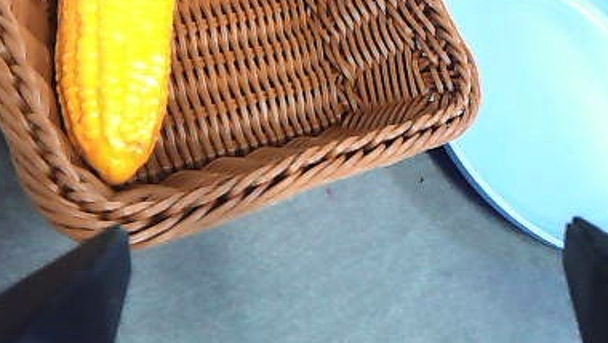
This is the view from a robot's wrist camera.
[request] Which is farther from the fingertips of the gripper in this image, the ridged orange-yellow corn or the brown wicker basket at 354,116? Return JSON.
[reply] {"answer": "brown wicker basket"}
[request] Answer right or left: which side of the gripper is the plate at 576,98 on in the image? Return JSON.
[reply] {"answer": "right"}
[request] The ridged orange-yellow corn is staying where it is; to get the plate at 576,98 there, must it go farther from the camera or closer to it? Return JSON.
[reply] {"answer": "closer"}
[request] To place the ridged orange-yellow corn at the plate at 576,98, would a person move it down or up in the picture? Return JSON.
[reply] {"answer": "down"}
